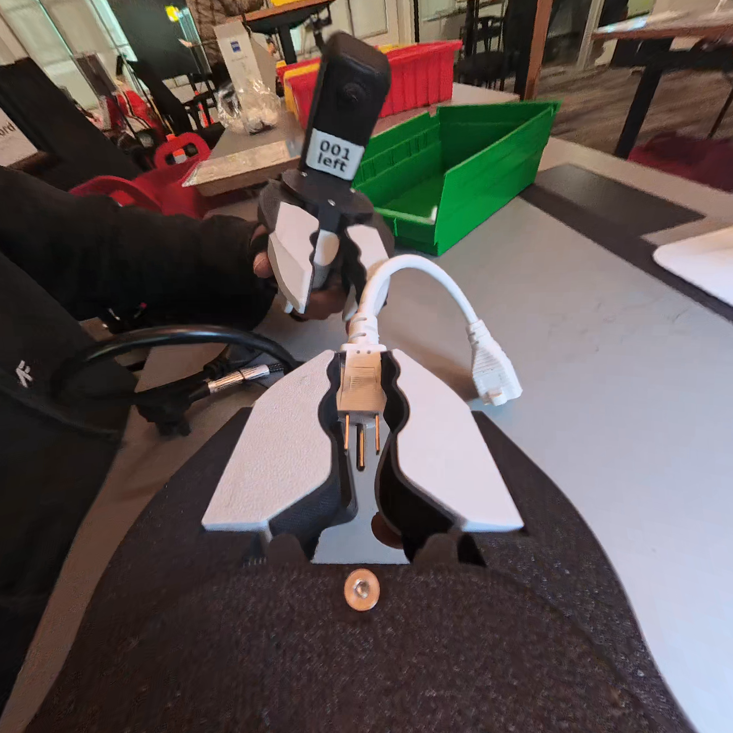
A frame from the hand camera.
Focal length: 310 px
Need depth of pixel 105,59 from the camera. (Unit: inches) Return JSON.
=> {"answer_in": 176.6}
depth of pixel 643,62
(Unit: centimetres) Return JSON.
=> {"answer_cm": 145.3}
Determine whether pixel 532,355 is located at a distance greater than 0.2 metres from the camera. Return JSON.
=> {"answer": true}
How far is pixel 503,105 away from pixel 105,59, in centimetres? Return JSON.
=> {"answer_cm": 698.7}
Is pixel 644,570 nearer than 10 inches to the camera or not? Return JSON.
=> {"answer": true}
